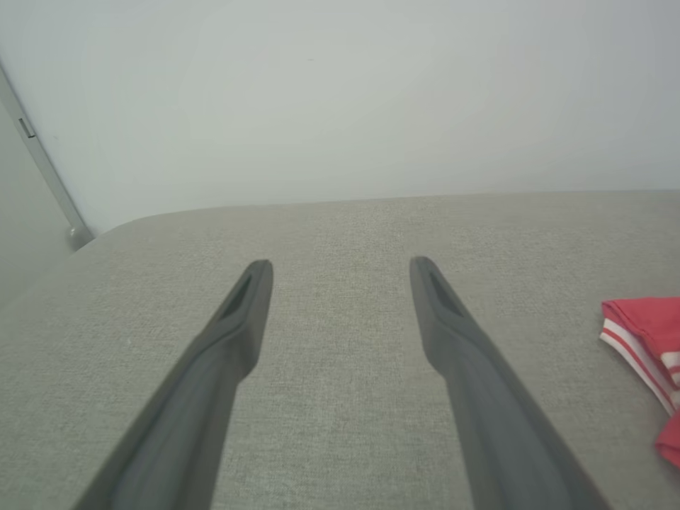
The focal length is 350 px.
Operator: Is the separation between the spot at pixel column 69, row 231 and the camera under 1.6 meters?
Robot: Yes.
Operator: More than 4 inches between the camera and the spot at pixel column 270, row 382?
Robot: Yes.
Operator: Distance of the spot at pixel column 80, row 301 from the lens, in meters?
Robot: Approximately 0.334 meters.
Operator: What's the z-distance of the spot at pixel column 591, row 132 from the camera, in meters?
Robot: Approximately 0.533 meters.
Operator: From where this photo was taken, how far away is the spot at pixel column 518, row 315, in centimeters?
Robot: Approximately 24.4 centimeters.
